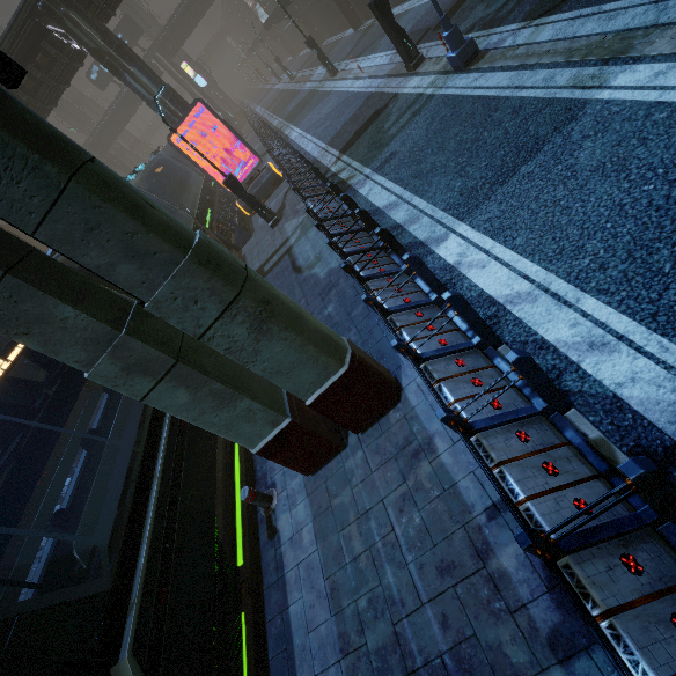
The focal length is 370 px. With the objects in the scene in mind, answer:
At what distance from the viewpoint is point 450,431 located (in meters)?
4.87

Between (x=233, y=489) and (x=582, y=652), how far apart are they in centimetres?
736

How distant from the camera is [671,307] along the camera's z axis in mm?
3877

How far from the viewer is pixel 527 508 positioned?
3.19m

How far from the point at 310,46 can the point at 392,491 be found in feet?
83.2

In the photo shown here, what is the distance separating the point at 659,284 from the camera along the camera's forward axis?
13.3 feet

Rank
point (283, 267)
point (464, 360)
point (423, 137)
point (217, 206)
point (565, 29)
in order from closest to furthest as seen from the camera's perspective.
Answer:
point (464, 360)
point (565, 29)
point (423, 137)
point (283, 267)
point (217, 206)

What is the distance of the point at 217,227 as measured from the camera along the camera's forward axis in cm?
1778

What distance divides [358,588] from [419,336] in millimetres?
3274

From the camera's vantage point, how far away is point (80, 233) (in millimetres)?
3350

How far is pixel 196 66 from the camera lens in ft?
161

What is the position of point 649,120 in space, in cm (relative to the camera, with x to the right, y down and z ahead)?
(438, -306, 521)

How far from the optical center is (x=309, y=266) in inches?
414

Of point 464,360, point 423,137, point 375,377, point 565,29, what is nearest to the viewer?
point 464,360

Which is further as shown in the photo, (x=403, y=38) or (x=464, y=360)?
(x=403, y=38)

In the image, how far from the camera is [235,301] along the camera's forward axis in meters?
4.07

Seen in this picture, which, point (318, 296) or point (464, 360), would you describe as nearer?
point (464, 360)

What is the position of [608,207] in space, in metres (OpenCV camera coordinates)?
(3.60, -1.75, 4.96)

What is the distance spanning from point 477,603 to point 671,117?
257 inches

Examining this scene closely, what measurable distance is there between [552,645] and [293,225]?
12647 mm

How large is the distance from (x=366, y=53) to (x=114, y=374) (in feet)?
74.7

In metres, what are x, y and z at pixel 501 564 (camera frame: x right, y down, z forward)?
(1.61, 2.23, 3.76)

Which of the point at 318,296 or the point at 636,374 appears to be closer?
the point at 636,374
